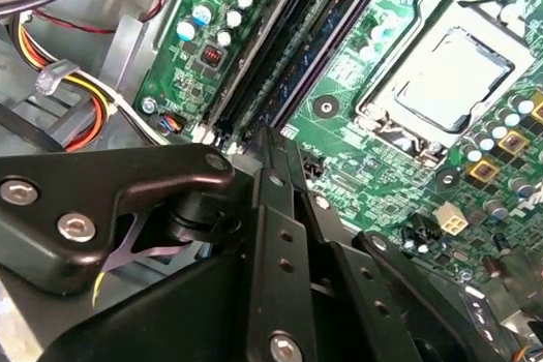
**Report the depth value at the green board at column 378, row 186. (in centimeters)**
Somewhere near 21.5cm.

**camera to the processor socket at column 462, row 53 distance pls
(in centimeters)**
About 17.0cm.

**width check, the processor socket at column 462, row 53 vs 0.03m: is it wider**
Yes.

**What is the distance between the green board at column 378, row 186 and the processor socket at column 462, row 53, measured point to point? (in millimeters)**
That's roughly 75mm.

